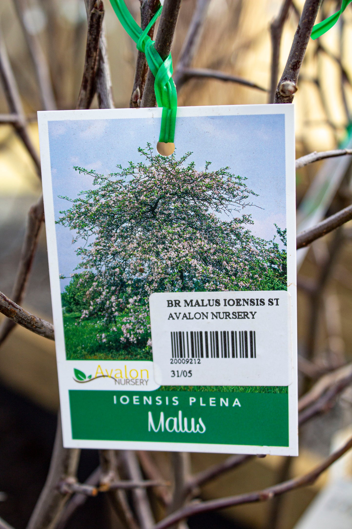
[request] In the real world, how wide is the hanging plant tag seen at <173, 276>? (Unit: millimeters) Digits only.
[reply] 95
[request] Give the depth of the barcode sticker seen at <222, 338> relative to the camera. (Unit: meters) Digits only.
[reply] 0.205
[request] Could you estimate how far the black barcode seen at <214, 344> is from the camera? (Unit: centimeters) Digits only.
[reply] 20.6
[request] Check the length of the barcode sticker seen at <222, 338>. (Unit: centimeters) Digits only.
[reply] 5.5
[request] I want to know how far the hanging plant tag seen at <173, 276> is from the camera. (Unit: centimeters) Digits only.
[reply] 20.3
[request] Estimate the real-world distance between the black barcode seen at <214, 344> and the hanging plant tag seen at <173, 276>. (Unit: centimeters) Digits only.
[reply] 3.1
